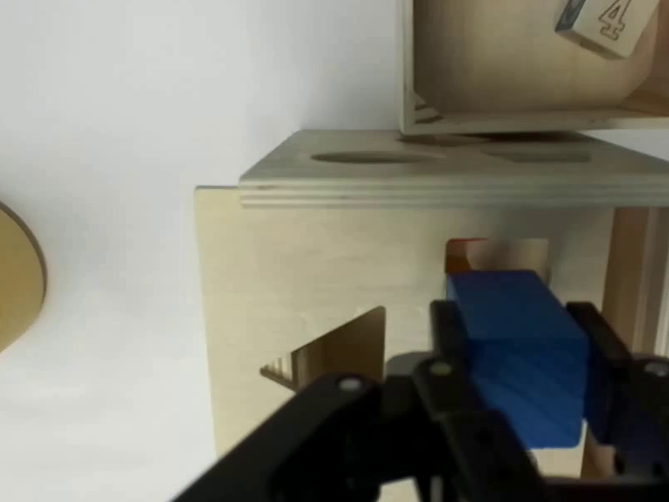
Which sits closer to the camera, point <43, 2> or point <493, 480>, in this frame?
point <493, 480>

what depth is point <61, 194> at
roughly 13.2 inches

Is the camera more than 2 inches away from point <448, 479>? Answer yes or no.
yes

